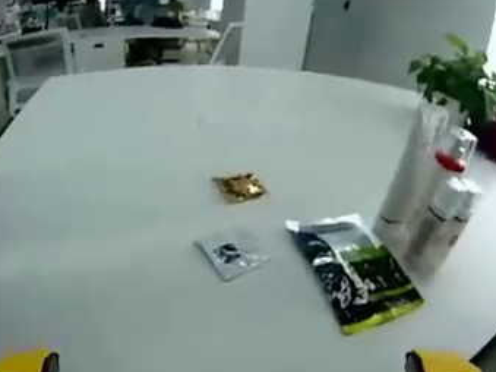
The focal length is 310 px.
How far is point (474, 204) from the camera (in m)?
0.28
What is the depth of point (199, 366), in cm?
22.7
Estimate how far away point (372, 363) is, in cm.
23.5
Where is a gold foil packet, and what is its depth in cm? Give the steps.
Position in the image: (239, 188)
Opposite edges: (220, 191), (262, 185)
Span in pixels = √((262 - 220)² + (191 - 185)²) = 42 px
Physical span ≈ 6.3 cm
Depth = focal length · physical span / span in pixels = 310 · 6.3 / 42 = 46.5 cm
